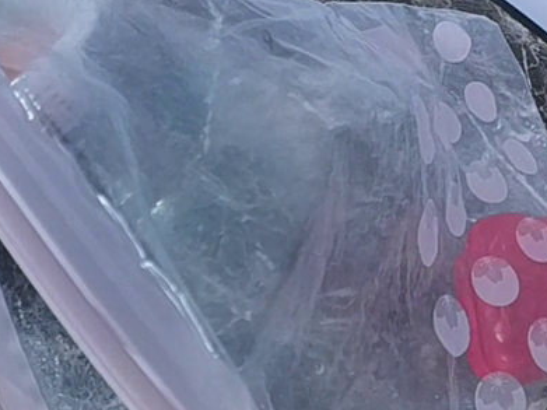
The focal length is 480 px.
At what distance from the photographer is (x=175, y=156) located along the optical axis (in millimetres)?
314

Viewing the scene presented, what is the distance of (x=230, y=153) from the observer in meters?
0.316

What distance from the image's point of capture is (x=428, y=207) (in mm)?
299

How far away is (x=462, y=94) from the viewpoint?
0.331 metres

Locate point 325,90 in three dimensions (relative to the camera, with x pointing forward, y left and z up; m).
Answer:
(0.331, -0.036, 0.081)

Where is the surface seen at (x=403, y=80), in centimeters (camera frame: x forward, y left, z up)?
(33.4, -9.5, 9.1)

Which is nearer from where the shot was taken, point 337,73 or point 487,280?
point 487,280

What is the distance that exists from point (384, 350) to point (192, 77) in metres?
0.225

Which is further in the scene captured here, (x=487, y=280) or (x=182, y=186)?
(x=182, y=186)

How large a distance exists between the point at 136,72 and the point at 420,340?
0.861 ft

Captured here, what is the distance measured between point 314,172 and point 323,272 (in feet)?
0.215

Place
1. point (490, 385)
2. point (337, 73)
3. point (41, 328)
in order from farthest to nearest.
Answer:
1. point (337, 73)
2. point (41, 328)
3. point (490, 385)

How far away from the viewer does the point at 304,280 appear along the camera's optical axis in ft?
0.938

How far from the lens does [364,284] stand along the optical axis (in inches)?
11.21

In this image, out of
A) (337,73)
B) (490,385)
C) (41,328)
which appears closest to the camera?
(490,385)

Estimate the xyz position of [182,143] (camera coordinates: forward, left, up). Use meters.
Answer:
(0.318, 0.061, 0.042)

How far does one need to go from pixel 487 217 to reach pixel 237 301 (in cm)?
17.0

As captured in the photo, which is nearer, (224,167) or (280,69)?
(224,167)

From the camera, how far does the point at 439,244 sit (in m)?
0.290

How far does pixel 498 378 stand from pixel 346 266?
12.0 centimetres

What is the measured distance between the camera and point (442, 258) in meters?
0.287

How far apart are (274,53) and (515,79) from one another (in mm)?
190

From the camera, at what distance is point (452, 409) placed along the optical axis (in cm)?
25.7
